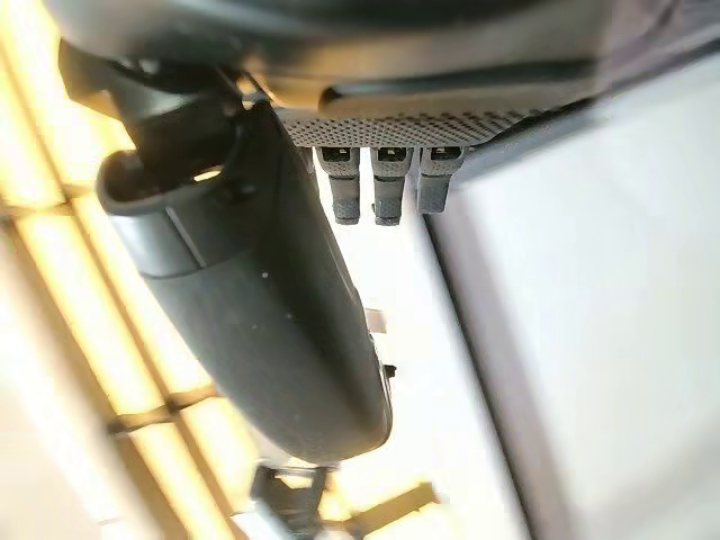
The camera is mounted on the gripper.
Report the depth value at the point at x=579, y=59.
1. 49 mm
2. 15 mm
3. 27 mm
1. 49 mm
What's the range from the camera to the point at x=435, y=77?
1. 35 mm
2. 23 mm
3. 53 mm
4. 16 mm
3. 53 mm
Quick one: depth of the point at x=344, y=455?
1. 391 mm
2. 192 mm
3. 95 mm
3. 95 mm
Find the depth of the point at x=317, y=174.
1. 149 mm
2. 266 mm
3. 475 mm
4. 848 mm
1. 149 mm
Need depth of the point at x=305, y=107 from the camera.
1. 62 mm
2. 104 mm
1. 62 mm
In this picture, how far from the camera is the point at x=171, y=225?
1. 51 mm
2. 30 mm
3. 18 mm
1. 51 mm
Tell me the distance between the camera and the point at x=258, y=344.
1. 133 mm
2. 266 mm
3. 533 mm
4. 66 mm
4. 66 mm
